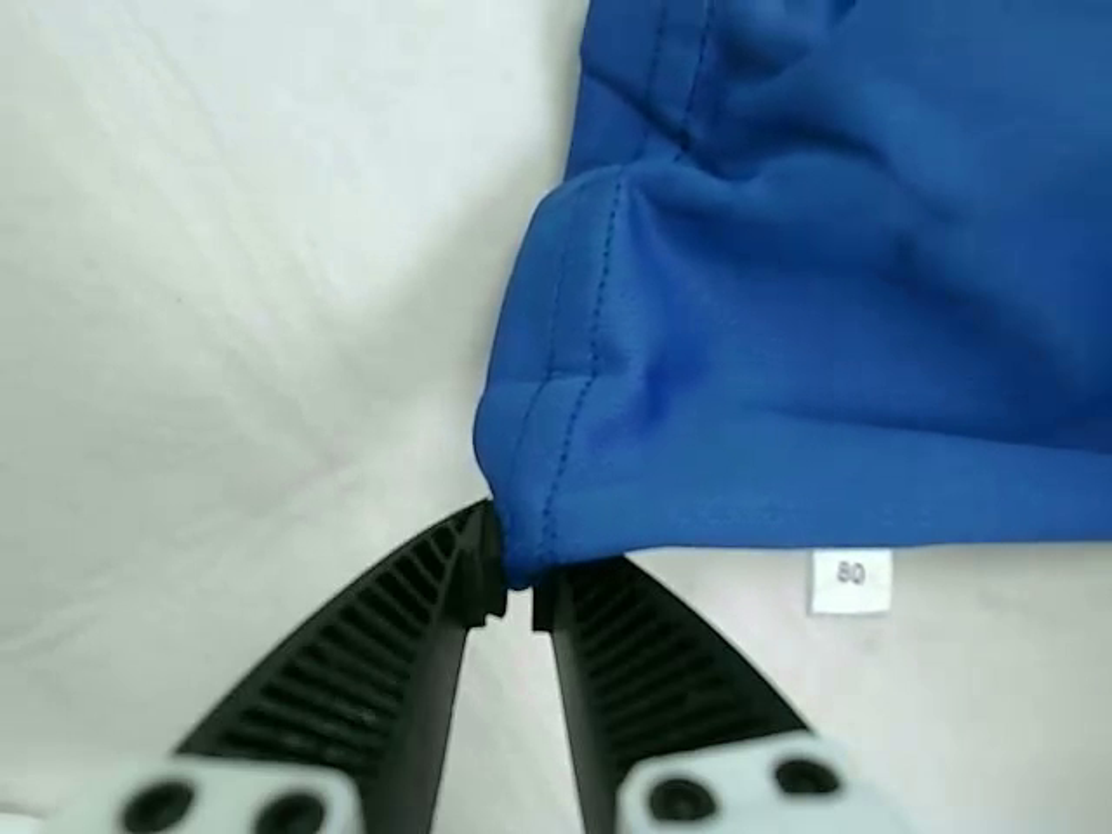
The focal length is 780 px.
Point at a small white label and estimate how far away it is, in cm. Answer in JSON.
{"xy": [848, 582], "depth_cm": 17.6}
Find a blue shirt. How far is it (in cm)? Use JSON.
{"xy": [819, 296], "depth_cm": 15.1}
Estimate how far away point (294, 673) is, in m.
0.089
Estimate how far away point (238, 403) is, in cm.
17.3
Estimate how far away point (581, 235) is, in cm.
14.0
